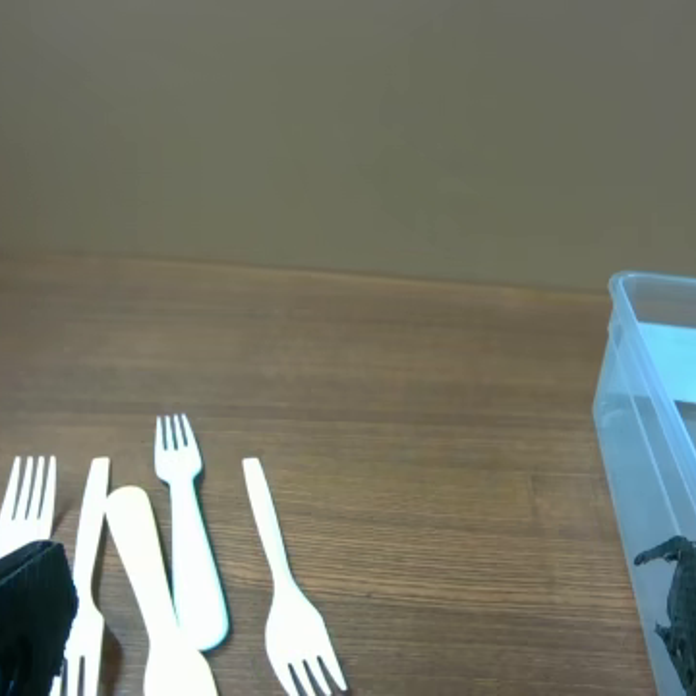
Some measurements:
| Wrist camera up/down from the tool axis toward the fork at (x=298, y=638) | down |
| the white handle at (x=194, y=573) offset from gripper (L/R) (mm; count right as positive) | -84 |
| the fork at (x=298, y=638) offset left or right of the jaws (mm; positive means right) | -32 |
| axial distance tip to the fork at (x=298, y=638) (mm) | 116 |
| fingertips to the white handle at (x=194, y=573) along approach axis (mm) | 146 |
